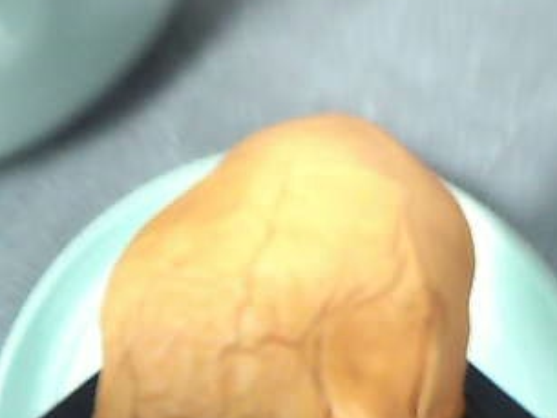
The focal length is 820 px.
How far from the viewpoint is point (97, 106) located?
1.103 ft

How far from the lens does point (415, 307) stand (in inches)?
3.92

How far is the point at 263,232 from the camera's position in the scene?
0.10 meters

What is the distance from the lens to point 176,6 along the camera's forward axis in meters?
0.35

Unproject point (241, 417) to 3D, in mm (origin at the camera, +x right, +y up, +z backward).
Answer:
(-4, -23, -93)

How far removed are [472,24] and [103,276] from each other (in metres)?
0.17

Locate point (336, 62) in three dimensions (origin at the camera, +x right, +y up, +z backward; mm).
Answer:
(23, 59, -329)

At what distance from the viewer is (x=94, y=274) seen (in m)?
0.30

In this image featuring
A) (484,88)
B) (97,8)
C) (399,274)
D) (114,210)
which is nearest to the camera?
(399,274)

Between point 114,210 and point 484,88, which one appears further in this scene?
point 484,88

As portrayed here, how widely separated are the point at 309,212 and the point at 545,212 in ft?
0.72

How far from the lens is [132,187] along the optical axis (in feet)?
1.06

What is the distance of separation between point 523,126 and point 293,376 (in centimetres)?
24.2

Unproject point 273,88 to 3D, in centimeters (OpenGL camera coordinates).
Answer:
(-0.2, 4.8, -32.9)

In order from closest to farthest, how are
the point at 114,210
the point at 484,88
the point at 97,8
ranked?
the point at 97,8 → the point at 114,210 → the point at 484,88

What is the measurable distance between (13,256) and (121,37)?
0.10 m

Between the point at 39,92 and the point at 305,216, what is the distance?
20.3 centimetres

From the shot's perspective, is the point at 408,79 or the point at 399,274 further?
the point at 408,79

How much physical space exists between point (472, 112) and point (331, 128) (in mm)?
212

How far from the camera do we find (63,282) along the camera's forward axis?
11.43 inches

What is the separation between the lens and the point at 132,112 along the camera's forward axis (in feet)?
1.09

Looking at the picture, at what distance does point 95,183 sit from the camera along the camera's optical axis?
32.6 centimetres

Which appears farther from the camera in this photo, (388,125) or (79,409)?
(388,125)
